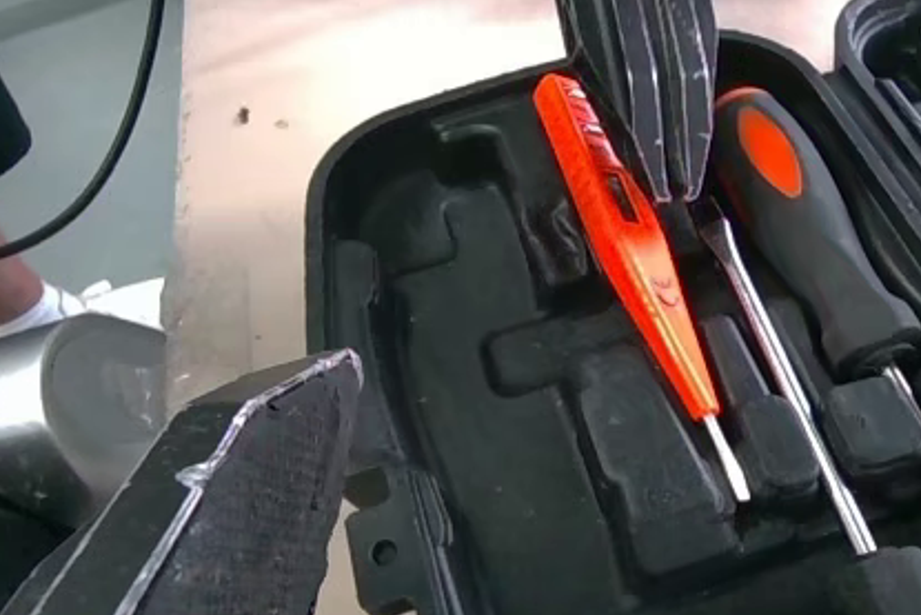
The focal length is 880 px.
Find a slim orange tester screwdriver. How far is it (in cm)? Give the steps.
Position in the image: (638, 258)
Edge pixels: (617, 299), (678, 274)
Apparent span = sqrt((678 - 617)**2 + (299 - 274)**2) = 66 px
Actual span ~ 1.5 cm
Distance = focal length * actual span / apparent span = 880 * 1.5 / 66 = 20.0 cm
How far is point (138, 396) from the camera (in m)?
0.35
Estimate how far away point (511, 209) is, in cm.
22.2
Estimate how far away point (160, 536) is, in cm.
6.3
